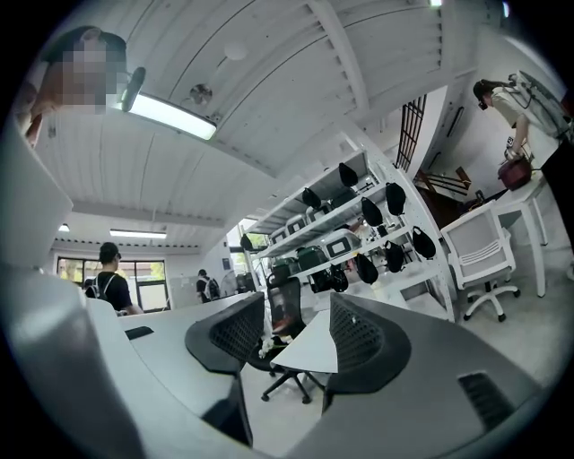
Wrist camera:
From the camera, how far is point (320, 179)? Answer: 1381 mm.
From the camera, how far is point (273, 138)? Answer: 1814 mm.
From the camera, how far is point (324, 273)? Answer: 2156 mm.
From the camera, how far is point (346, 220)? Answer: 1743 mm.
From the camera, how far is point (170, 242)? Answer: 3234 mm.
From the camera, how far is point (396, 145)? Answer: 3910 mm.
